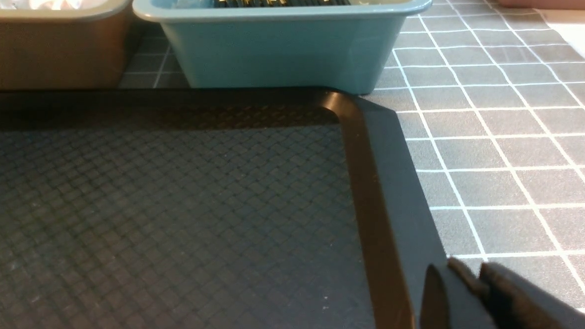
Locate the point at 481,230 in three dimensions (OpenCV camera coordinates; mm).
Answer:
(124, 44, 292)

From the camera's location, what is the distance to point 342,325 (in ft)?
0.793

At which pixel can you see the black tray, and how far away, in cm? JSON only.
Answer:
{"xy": [171, 215], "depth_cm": 30.6}

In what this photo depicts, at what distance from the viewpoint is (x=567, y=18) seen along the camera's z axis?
1.804 ft

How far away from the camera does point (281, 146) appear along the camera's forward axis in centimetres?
36.4

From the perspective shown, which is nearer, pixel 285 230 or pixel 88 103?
pixel 285 230

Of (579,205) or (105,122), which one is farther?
(105,122)

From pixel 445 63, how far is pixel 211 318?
355 millimetres

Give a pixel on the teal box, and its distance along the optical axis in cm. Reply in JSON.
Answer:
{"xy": [281, 46], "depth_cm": 37.4}

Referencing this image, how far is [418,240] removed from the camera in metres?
0.256

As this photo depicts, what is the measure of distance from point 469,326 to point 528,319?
1.1cm

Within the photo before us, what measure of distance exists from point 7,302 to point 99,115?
0.189 meters

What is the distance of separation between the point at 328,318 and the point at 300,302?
18 mm

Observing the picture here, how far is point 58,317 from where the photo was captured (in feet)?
0.814

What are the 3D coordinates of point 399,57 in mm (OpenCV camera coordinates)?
(113, -113, 479)

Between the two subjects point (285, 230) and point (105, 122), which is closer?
point (285, 230)

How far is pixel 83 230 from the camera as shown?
297 millimetres

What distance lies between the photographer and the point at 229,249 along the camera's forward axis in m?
0.282

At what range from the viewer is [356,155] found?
34.5 centimetres
